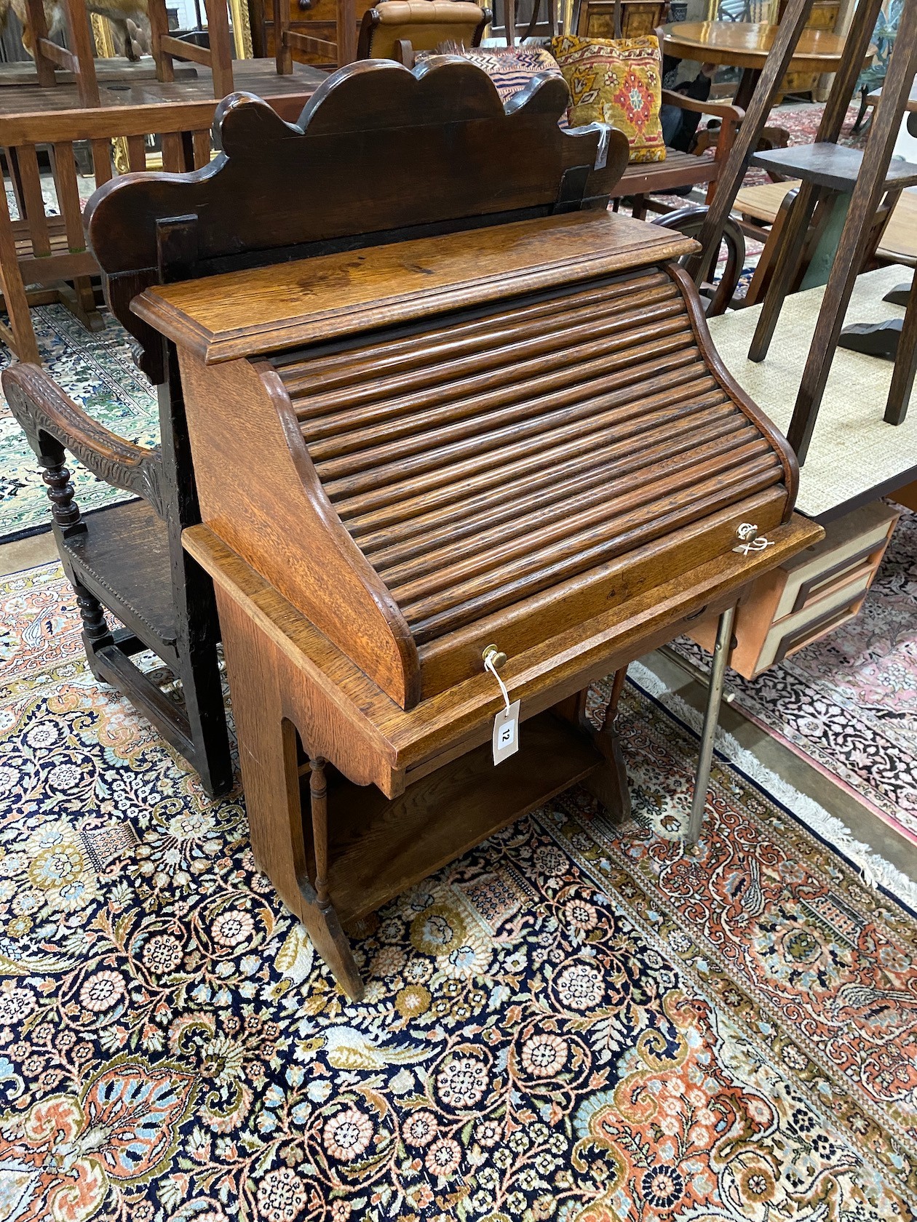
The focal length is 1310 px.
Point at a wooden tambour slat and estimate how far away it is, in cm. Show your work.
Pixel: (525, 446)
Opposite edges: (319, 476), (744, 413)
Apparent span = sqrt((744 - 319)^2 + (476 - 413)^2) = 430 px
Real span ≈ 58.7 cm
Depth = focal length * real span / apparent span = 1310 * 58.7 / 430 = 178.8 cm
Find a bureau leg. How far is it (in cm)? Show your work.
Pixel: (282, 792)
Opposite edges: (220, 590), (352, 997)
Apparent span = sqrt((352 - 220)^2 + (997 - 590)^2) = 428 px
Real span ≈ 67.4 cm
Depth = focal length * real span / apparent span = 1310 * 67.4 / 428 = 206.3 cm
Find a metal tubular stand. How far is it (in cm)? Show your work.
Pixel: (709, 722)
Opposite edges: (692, 842), (729, 607)
Apparent span = sqrt((729 - 692)^2 + (842 - 607)^2) = 238 px
Real span ≈ 40.8 cm
Depth = focal length * real span / apparent span = 1310 * 40.8 / 238 = 224.6 cm
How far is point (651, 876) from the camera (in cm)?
235.3
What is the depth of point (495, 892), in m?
2.313
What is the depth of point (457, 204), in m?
2.013
